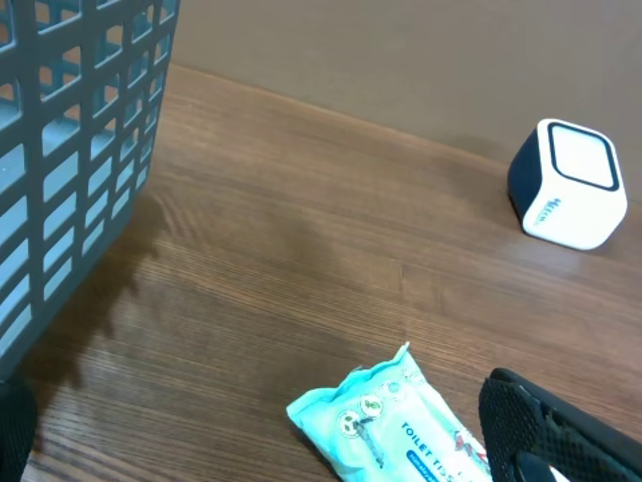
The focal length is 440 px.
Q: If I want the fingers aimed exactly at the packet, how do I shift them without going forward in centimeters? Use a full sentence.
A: Aiming the tool tip at the packet without moving forward requires 6.3cm to the right and 11.2cm down.
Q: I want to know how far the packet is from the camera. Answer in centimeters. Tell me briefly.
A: From the lens, the packet is about 22.6cm away.
